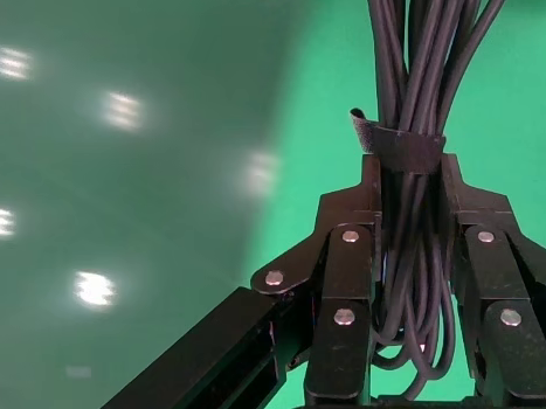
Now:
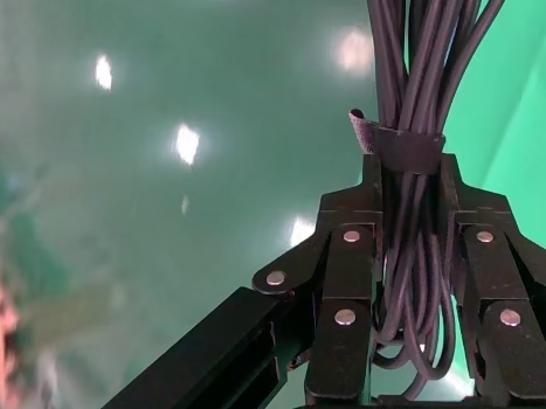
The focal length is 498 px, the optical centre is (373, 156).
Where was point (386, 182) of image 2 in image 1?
on the gripper
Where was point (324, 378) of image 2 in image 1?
on the gripper
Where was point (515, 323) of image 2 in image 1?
on the gripper
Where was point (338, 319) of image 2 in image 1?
on the gripper
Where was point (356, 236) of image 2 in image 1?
on the gripper
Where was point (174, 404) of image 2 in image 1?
on the gripper
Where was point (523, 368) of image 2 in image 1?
on the gripper
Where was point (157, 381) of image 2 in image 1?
on the gripper
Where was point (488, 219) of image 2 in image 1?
on the gripper
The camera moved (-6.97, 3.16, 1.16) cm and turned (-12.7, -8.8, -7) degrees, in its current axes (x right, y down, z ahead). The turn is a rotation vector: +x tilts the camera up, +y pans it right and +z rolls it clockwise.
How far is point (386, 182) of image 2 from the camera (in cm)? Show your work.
In image 1: it moves with the camera, so can't triangulate
Depth by eye ≈ 15.2 cm
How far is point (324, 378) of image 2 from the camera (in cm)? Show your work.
In image 1: it moves with the camera, so can't triangulate
Depth by eye ≈ 8.1 cm
